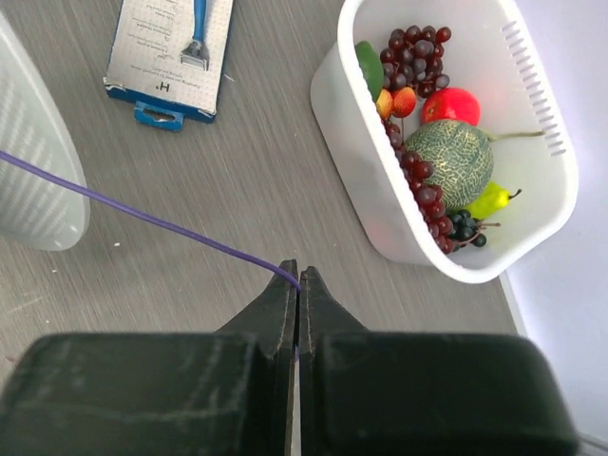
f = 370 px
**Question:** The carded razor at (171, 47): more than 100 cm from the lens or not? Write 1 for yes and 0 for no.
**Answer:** 0

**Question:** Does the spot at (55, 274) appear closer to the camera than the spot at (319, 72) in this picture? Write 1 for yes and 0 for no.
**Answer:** 1

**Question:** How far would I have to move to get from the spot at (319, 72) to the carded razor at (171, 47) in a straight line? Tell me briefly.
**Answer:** Best guess: 17.5 cm.

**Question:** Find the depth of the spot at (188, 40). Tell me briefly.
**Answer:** Looks like 41.3 cm.

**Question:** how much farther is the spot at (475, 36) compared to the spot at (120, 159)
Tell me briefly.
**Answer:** 9.8 cm, approximately.

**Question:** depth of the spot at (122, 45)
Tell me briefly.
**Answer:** Maybe 38.4 cm.

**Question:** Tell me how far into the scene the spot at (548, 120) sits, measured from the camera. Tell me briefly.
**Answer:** Roughly 47.9 cm.

